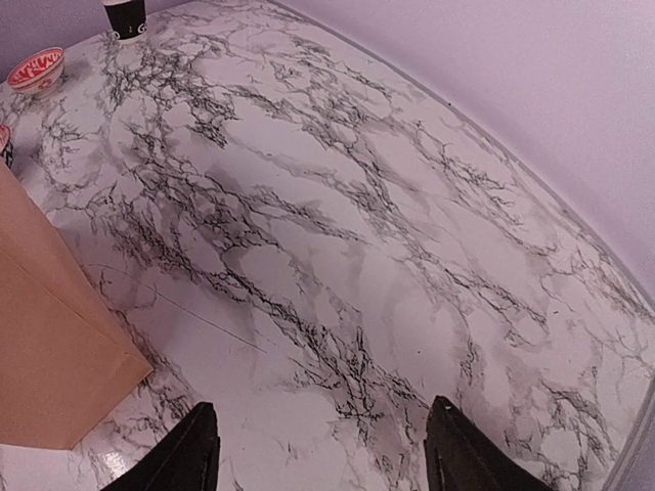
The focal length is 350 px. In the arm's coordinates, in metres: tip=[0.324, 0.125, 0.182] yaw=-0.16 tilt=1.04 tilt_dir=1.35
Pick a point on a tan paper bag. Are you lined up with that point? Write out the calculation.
Tan paper bag: pixel (72, 363)
Where the gripper would land, going straight down: (296, 439)
Error right in the image: about -0.136 m
Error up in the image: about 0.024 m
Image right, in the arm's axes = (cos(yaw), sin(yaw)) = (cos(-0.16), sin(-0.16)) = (0.987, -0.159)
Image up, in the arm's axes = (-sin(yaw), cos(yaw)) = (0.159, 0.987)
Move = error right * image right + error up * image up = -0.136 * (0.987, -0.159) + 0.024 * (0.159, 0.987) = (-0.130, 0.045) m
Goal = tip + move = (0.324, 0.125) + (-0.130, 0.045) = (0.194, 0.170) m
Distance to move = sqrt((-0.130)^2 + 0.045^2) = 0.138 m
Lined up (within 0.02 m)? 0.138 >= 0.02, so no
